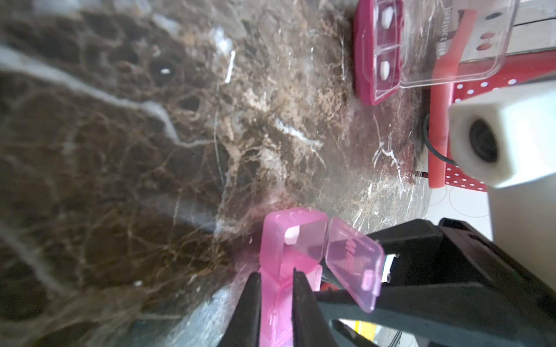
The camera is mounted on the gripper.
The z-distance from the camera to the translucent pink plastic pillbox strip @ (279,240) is 93 mm.
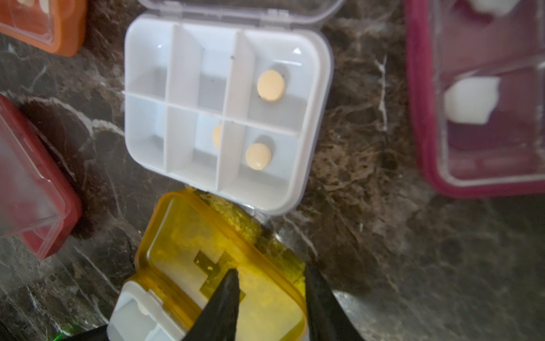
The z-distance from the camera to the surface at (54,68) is 130 mm.
